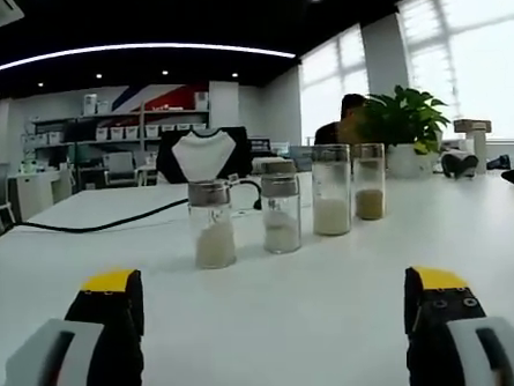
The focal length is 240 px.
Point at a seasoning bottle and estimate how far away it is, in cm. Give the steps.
Location: (210, 205)
Opposite edges: (191, 226), (232, 222)
Size in the image = √((232 - 191)² + (226 - 222)²) = 41 px
Actual size ≈ 4.1 cm
Distance = focal length · actual size / size in the image = 240 · 4.1 / 41 = 24.0 cm
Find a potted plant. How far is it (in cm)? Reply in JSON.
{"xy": [404, 120], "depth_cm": 81.3}
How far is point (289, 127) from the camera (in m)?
4.804
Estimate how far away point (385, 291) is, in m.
0.164
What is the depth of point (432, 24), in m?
1.918
